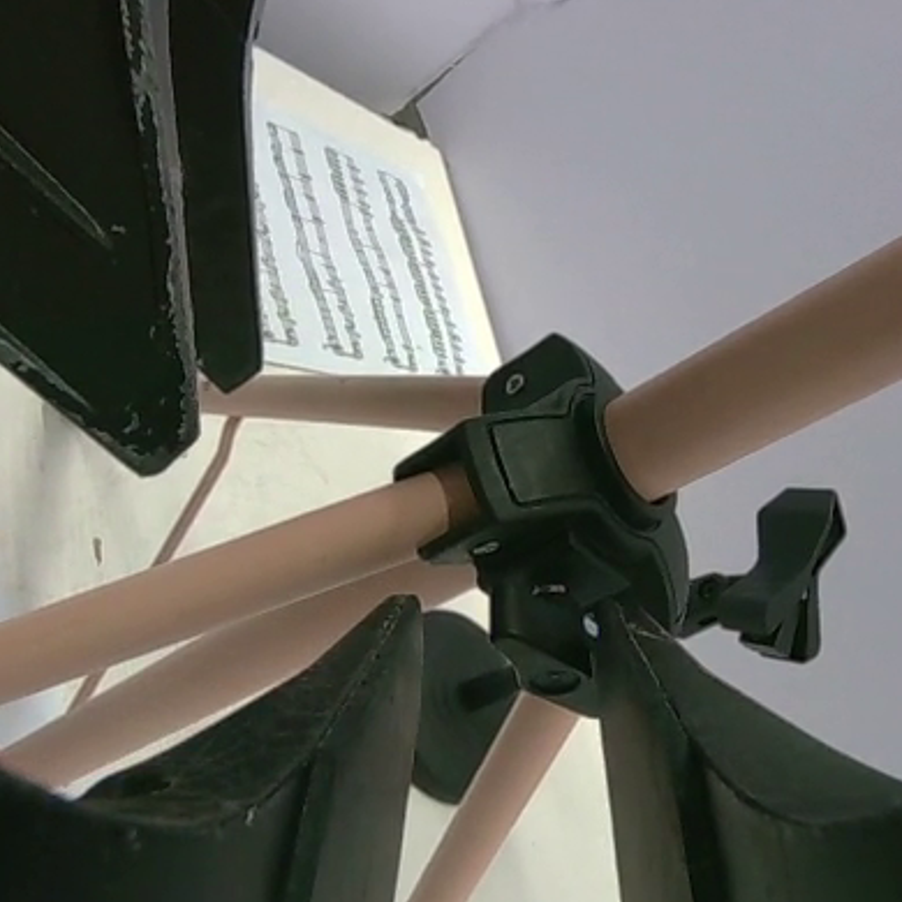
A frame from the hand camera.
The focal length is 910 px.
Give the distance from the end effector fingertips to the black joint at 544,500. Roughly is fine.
1 in.
